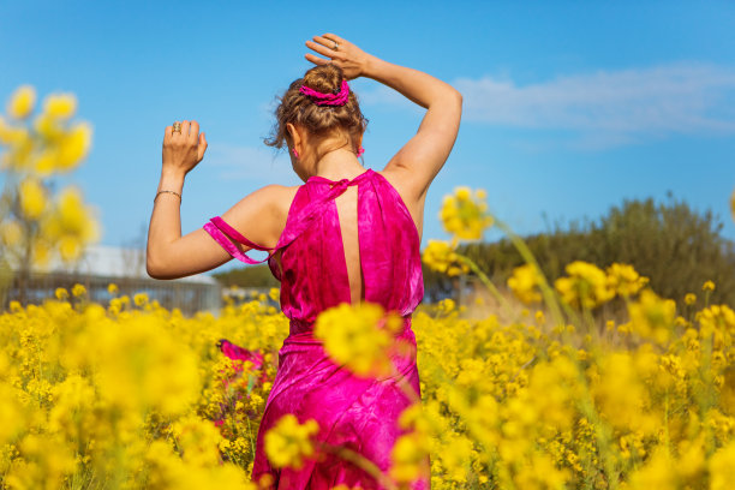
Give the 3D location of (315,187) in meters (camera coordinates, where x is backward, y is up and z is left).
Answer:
(-1.91, 0.16, 0.15)

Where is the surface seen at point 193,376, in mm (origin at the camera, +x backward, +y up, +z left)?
(-909, -178, 234)

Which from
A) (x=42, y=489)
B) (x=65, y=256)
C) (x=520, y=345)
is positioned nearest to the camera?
(x=65, y=256)

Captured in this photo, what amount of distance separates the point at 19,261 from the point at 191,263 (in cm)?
43

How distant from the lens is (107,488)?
7.66ft

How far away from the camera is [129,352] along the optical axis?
0.86m

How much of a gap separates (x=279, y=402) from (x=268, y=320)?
1901mm

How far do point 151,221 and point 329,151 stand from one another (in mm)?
545

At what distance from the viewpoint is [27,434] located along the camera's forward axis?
2535mm

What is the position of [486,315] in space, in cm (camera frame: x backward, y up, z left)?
(-861, -90, -153)

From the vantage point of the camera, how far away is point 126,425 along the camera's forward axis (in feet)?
5.91

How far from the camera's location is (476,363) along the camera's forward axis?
3412 millimetres

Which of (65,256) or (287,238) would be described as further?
(287,238)

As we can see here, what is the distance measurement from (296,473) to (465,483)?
1.30 meters

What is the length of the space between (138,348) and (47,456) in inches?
37.0

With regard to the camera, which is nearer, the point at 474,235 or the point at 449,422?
the point at 474,235

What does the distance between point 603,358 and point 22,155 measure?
1657 millimetres

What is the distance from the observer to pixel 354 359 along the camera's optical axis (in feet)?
3.45

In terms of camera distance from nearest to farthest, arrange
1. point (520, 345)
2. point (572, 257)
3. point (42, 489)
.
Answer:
point (42, 489) < point (520, 345) < point (572, 257)

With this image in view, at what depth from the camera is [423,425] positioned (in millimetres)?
1244

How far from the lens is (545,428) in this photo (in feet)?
9.13

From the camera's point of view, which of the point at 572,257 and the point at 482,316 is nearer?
the point at 482,316

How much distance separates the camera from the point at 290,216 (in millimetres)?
1892
